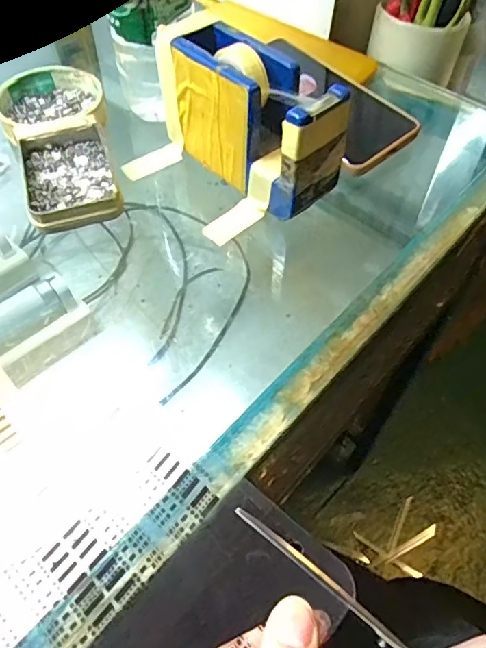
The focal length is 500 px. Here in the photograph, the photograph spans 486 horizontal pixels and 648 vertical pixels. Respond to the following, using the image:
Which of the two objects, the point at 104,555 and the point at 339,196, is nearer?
the point at 104,555

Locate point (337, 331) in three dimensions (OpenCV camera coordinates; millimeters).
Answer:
(55, 5, 294)

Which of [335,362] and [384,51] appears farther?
[384,51]

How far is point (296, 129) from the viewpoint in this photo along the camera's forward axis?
0.911ft

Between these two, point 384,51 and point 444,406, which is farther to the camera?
point 444,406

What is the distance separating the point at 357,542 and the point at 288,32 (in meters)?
0.855

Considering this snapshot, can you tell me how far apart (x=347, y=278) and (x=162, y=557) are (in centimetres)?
38.2

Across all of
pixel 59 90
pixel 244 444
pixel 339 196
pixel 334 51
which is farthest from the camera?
pixel 339 196

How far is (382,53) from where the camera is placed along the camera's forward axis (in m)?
0.459

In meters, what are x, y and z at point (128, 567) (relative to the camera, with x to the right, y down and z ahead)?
(-0.048, 0.102, 0.209)

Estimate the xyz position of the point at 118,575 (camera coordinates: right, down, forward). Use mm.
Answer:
(-52, 105, 209)

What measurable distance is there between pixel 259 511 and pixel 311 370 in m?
0.092

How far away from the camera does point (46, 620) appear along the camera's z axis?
0.203 meters

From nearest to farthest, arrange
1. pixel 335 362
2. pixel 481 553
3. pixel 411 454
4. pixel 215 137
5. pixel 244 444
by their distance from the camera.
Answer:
pixel 244 444 < pixel 335 362 < pixel 215 137 < pixel 481 553 < pixel 411 454

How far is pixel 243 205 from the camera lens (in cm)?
34.6

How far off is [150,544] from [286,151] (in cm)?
22.0

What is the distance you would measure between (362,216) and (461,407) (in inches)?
27.34

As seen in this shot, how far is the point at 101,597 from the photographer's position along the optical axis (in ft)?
0.674

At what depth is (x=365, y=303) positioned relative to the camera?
305mm

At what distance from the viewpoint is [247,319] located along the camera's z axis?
50.1cm

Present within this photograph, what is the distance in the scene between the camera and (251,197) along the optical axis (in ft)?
1.129

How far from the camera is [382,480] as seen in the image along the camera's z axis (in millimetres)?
1017

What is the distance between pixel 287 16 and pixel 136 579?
1.625ft
